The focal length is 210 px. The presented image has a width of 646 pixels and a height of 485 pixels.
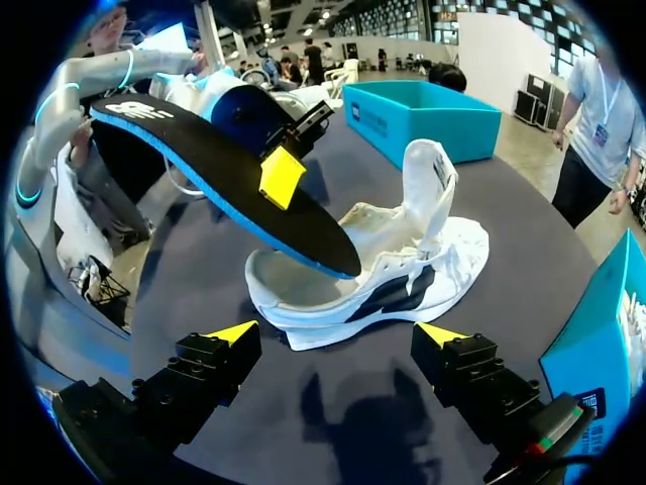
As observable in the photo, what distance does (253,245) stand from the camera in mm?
338

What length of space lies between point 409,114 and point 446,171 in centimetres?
25.3

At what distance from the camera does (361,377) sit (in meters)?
0.198

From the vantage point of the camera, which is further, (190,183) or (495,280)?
(190,183)

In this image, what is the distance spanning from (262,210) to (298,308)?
9.3 centimetres

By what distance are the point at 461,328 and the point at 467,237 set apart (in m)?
0.109

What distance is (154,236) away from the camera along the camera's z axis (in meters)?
0.416

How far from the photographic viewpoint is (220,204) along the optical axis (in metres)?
0.082

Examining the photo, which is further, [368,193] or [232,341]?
[368,193]

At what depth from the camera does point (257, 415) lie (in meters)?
0.176

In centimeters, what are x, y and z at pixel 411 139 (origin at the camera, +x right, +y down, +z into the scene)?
(13.7, -20.1, 34.0)

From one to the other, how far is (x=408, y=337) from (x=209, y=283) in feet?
1.001

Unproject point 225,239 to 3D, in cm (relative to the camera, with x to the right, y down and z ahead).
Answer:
(-20.8, -1.6, 35.8)

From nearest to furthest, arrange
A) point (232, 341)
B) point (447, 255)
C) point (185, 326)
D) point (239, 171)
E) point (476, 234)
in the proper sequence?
point (232, 341) → point (239, 171) → point (447, 255) → point (476, 234) → point (185, 326)

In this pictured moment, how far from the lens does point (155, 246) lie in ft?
1.281

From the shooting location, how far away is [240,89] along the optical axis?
0.147 meters

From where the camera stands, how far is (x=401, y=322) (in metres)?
0.230

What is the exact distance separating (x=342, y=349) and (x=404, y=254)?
0.431 ft

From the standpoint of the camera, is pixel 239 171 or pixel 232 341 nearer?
pixel 232 341

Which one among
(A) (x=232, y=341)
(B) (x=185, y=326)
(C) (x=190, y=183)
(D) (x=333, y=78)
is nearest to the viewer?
(A) (x=232, y=341)

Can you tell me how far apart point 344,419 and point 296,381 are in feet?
0.229

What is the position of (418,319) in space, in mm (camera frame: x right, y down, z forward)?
(92, 81, 219)

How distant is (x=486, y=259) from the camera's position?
0.216 meters
